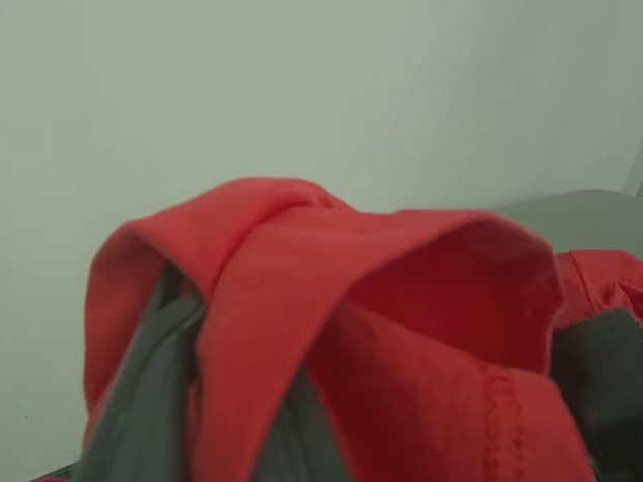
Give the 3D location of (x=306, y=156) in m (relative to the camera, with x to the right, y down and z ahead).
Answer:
(-0.021, -0.123, 0.723)

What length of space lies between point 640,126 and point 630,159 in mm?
76

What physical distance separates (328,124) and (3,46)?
0.45 metres

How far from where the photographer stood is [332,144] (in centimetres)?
75.4

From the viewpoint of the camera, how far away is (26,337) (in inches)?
20.57

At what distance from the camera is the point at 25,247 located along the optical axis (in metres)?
0.47

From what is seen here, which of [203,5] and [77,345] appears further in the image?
[77,345]

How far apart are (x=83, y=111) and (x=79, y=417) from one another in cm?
42.7

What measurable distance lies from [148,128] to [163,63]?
7.4cm

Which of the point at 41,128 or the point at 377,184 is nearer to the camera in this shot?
the point at 41,128

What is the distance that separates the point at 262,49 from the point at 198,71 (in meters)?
0.09

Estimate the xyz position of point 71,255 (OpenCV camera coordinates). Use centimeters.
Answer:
(-28.1, 1.8, 51.9)

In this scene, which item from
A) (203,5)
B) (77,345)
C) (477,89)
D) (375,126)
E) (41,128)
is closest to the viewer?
(41,128)

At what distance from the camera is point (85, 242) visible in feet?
1.72

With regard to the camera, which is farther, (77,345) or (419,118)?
(419,118)

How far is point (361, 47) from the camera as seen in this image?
70.4cm

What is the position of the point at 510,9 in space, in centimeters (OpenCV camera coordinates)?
(32.5, -40.3, 91.3)

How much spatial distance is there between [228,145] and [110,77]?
0.18m

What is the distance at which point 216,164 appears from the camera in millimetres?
614

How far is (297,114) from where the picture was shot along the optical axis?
67.5 centimetres

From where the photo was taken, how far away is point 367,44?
2.331 feet

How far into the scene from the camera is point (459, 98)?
93.3cm

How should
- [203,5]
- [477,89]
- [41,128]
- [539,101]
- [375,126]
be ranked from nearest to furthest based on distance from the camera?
[41,128] < [203,5] < [375,126] < [477,89] < [539,101]
